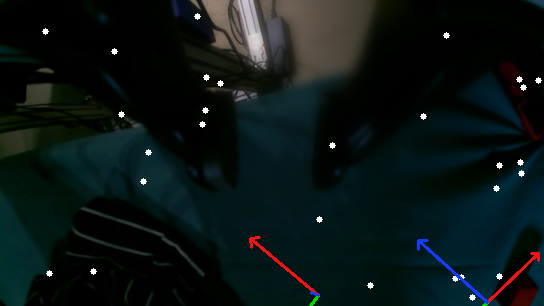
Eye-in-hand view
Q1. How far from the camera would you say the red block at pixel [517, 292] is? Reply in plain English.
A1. The camera is 8.3 in from the red block at pixel [517, 292].

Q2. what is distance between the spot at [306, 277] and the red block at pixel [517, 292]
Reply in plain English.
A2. 7.9 in or so.

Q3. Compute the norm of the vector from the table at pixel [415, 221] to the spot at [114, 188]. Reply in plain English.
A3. Best guess: 13.9 in.

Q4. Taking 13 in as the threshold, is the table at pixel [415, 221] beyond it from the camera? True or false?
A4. False

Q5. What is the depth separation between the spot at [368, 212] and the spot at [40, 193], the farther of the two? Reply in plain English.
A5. The spot at [40, 193] is 3.3 in farther back.

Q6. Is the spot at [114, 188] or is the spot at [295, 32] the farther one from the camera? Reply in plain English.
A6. The spot at [295, 32] is further away.

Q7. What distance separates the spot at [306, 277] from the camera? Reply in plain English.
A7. Approximately 10.7 in.

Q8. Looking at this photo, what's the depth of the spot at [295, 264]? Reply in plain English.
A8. Roughly 10.7 in.

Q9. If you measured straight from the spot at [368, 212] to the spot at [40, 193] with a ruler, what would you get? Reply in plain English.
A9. I get 17.2 in.

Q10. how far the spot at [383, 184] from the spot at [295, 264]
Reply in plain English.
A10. My estimate is 5.4 in.

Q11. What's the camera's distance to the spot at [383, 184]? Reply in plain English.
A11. Somewhere near 9.1 in.

